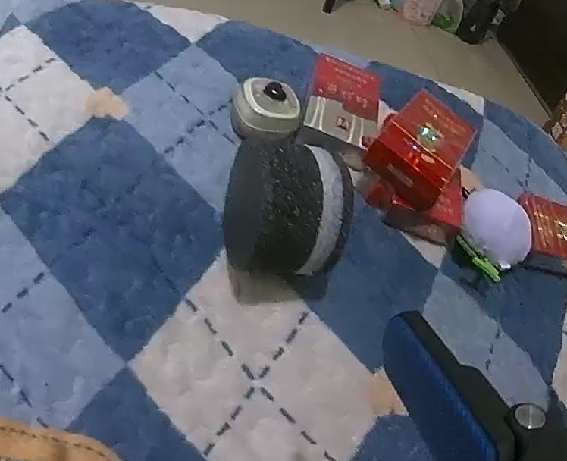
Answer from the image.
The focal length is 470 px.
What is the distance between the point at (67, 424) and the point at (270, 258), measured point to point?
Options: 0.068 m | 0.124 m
0.124 m

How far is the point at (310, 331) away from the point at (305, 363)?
0.018 m

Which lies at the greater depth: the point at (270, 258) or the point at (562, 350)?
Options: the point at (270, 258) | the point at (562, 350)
the point at (562, 350)

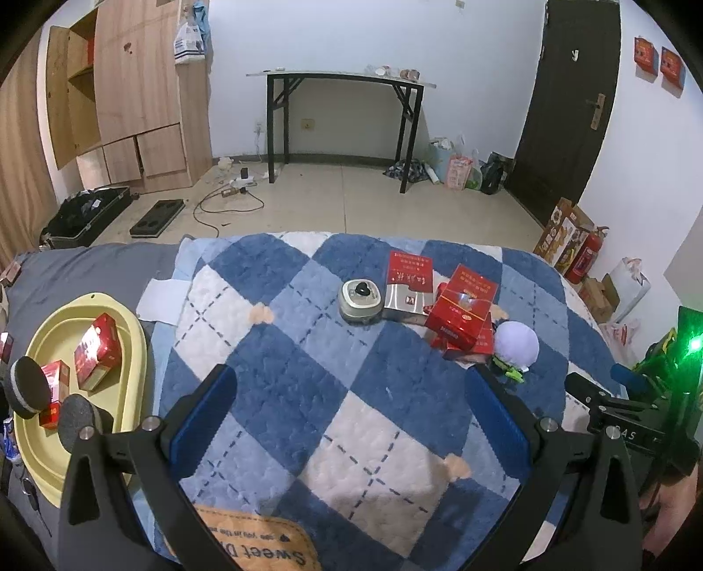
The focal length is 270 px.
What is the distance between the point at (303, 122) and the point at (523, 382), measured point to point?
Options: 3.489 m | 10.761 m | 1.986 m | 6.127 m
1.986 m

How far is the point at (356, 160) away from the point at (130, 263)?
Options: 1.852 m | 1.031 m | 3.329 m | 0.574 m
1.852 m

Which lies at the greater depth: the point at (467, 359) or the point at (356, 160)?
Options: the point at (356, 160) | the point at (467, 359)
the point at (356, 160)

